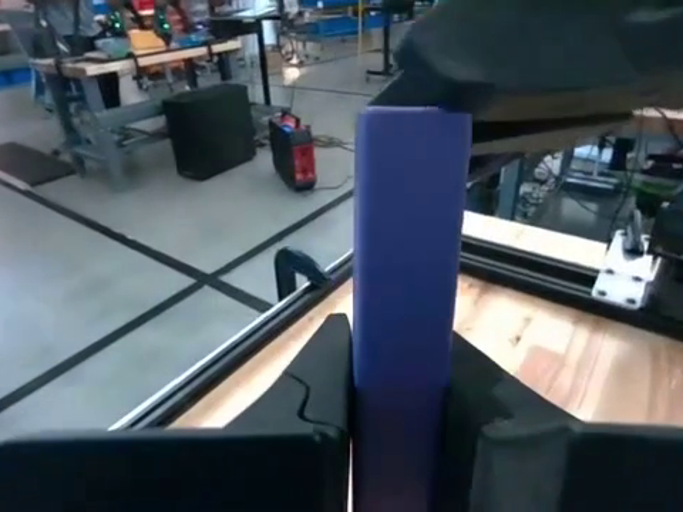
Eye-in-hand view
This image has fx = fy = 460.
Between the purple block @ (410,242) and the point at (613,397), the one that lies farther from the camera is the point at (613,397).
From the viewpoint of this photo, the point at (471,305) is 23 inches away.
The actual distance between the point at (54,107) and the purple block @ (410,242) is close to 160 inches.
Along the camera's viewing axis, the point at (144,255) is 101 inches out.
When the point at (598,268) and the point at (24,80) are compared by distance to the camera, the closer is the point at (598,268).
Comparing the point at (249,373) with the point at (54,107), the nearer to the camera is the point at (249,373).
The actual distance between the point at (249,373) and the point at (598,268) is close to 19 inches.
